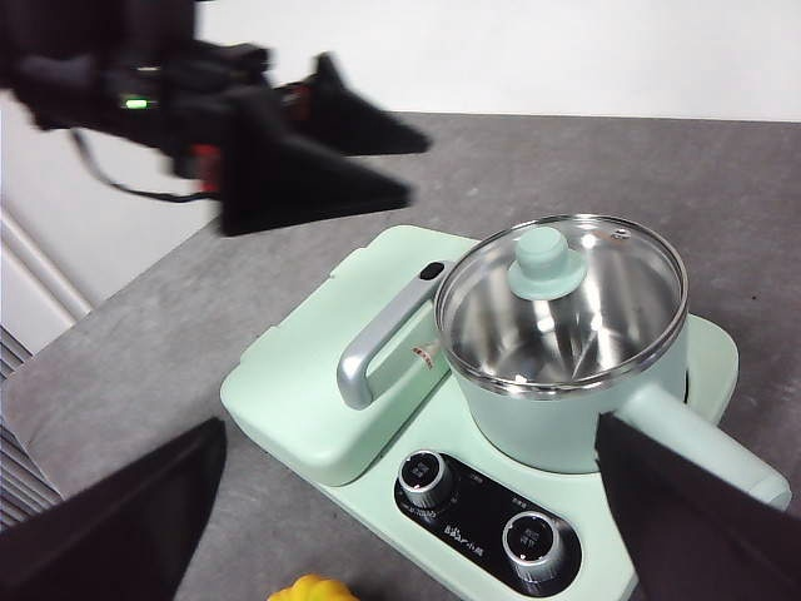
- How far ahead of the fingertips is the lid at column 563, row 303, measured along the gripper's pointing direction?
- 21.8 cm
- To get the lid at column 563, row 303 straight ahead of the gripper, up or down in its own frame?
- Down
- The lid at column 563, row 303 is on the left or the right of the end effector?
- Right
